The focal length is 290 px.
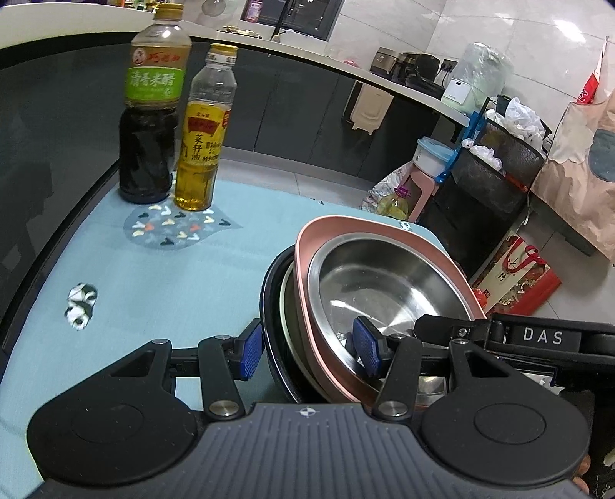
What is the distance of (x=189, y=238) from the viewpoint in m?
0.326

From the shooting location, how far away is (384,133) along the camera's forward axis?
64.56 inches

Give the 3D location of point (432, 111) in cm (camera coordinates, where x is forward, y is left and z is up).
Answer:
(157.4, -81.7, 95.1)

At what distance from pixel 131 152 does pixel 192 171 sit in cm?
8.7

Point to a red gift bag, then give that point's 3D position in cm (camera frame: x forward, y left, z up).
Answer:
[515, 276], at (90.8, -81.1, -7.5)

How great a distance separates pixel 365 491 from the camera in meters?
0.037

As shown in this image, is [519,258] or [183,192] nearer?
[183,192]

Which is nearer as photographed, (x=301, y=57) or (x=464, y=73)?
(x=464, y=73)

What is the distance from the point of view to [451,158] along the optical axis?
1122 mm

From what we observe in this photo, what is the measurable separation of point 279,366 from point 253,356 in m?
0.022

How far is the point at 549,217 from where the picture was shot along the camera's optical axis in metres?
0.842

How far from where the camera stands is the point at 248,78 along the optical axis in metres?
1.347

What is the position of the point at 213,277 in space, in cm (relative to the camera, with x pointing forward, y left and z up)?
(29.5, 9.9, -2.1)

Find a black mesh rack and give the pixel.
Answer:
[496,161]

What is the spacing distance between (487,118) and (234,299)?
3.702 ft

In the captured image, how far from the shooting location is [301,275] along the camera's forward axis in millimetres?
157

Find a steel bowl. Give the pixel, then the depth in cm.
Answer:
(379, 284), 20.9 cm

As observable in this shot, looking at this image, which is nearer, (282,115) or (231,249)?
(231,249)

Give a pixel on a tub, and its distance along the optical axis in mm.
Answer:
(430,161), 1212 mm

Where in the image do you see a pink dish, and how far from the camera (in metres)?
(384,234), 0.213 metres

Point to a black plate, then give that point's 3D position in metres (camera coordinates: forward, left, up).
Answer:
(268, 307), at (0.148, 0.020, -0.026)

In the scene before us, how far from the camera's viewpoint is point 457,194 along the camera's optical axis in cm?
106.2

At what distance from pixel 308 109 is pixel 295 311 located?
5.343ft
